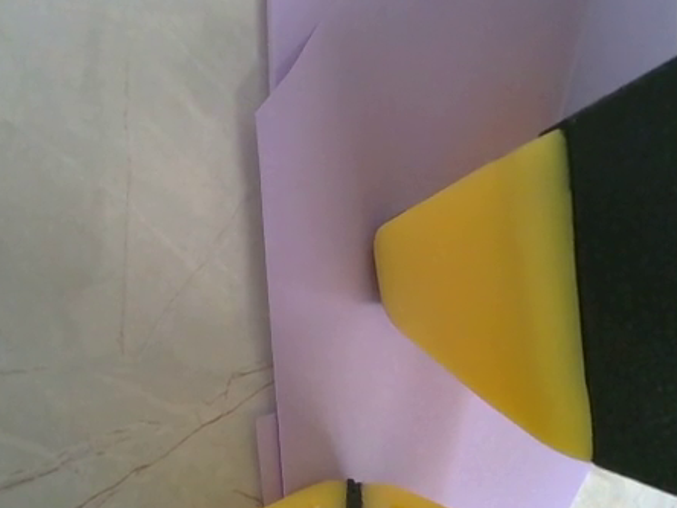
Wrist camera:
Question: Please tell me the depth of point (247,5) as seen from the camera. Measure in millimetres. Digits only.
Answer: 81

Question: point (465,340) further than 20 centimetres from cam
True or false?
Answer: false

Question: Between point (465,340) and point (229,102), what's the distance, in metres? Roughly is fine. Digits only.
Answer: 0.04

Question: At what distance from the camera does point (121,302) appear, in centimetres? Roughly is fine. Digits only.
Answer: 7

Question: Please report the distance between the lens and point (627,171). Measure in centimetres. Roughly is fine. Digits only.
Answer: 5

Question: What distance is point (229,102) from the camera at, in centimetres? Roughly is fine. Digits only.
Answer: 8

